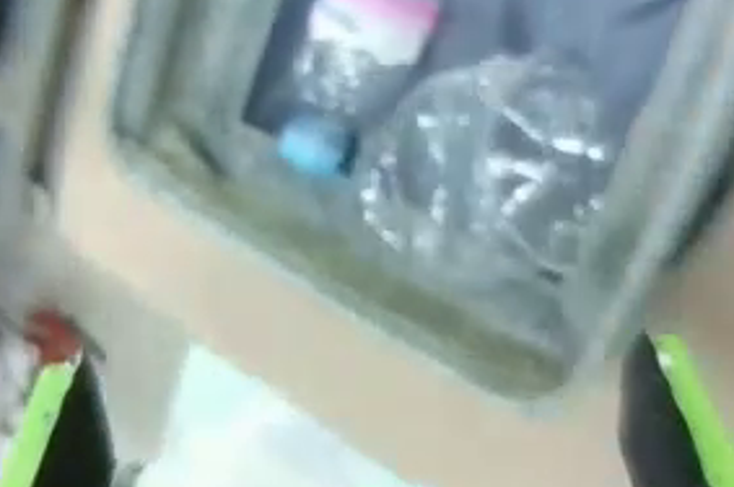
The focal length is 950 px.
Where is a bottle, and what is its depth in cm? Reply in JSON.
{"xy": [374, 16], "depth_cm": 44.5}
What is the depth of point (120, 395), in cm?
184.4
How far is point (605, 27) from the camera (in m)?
0.421
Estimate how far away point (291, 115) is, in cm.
52.2
